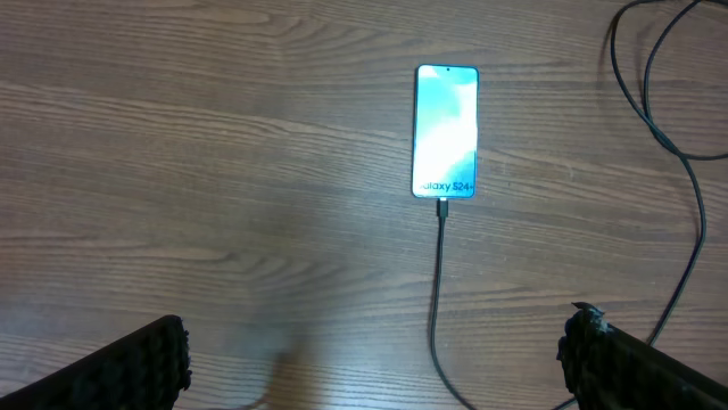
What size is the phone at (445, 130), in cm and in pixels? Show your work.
Actual span ~ 15.6 cm
Opposite edges: (443, 197), (448, 66)
Span in the image = sqrt((448 - 443)**2 + (197 - 66)**2) = 131 px
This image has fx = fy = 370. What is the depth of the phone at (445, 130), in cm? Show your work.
Depth = focal length * actual span / span in the image = 370 * 15.6 / 131 = 44.1 cm
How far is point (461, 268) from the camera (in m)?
0.449
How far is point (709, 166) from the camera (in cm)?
47.1
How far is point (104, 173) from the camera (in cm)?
42.1
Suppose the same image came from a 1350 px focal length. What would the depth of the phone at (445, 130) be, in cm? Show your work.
Depth = focal length * actual span / span in the image = 1350 * 15.6 / 131 = 160.8 cm
